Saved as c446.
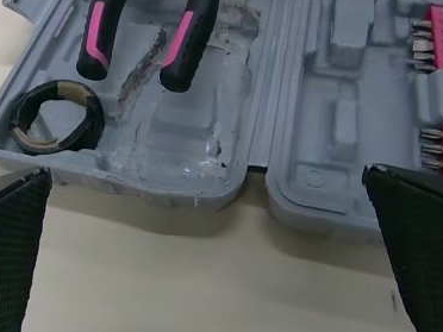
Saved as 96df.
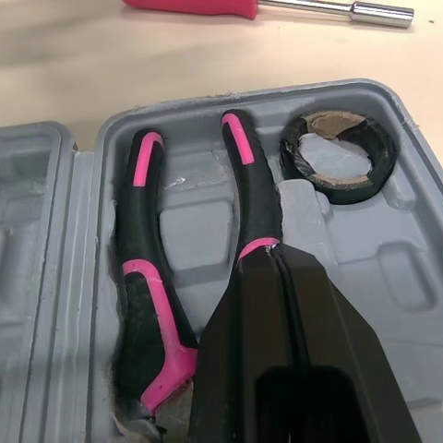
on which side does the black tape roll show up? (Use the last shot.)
Right
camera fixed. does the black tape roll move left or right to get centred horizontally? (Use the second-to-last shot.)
Right
